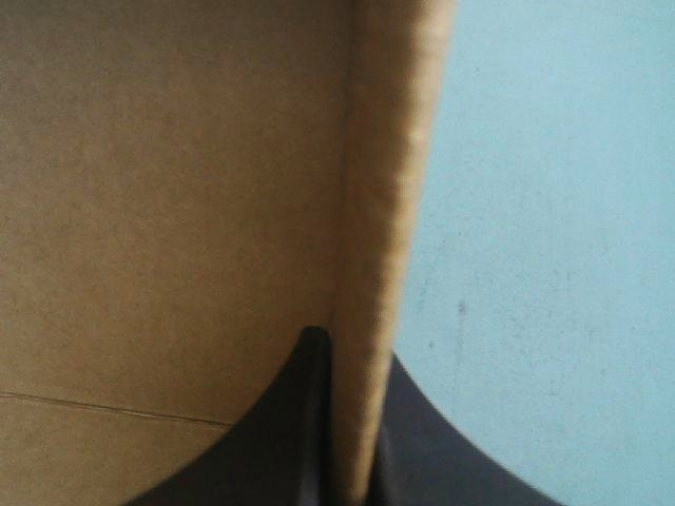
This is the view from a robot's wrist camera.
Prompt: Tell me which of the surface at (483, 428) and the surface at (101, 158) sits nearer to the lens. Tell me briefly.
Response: It looks like the surface at (101, 158) is nearer.

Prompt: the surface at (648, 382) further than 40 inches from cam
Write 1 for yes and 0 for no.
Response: 0

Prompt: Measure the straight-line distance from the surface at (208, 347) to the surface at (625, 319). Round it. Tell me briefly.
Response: About 14 inches apart.

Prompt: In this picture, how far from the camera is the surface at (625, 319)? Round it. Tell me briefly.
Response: Estimated at 16 inches.

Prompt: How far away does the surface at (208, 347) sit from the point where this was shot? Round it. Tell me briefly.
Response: Approximately 7 inches.

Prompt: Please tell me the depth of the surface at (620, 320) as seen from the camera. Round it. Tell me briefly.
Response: About 16 inches.

